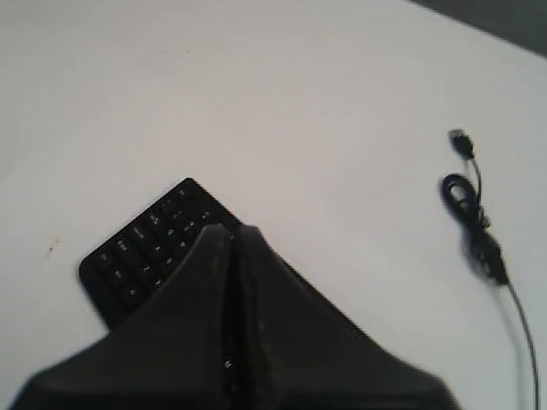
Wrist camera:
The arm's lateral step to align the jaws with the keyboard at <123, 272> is 9.1 cm to the left.
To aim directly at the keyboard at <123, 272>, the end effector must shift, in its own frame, down.
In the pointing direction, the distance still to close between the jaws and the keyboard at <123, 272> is 28.8 cm.
